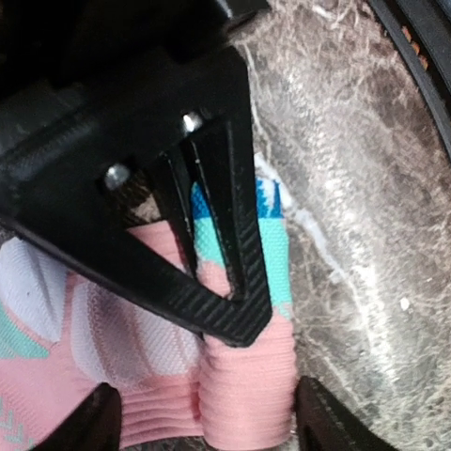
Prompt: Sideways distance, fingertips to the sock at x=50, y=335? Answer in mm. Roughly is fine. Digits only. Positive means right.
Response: -57

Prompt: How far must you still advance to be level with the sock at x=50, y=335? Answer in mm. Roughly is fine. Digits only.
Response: 16

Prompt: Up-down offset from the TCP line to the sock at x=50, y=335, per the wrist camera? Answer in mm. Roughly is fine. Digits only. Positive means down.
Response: -9

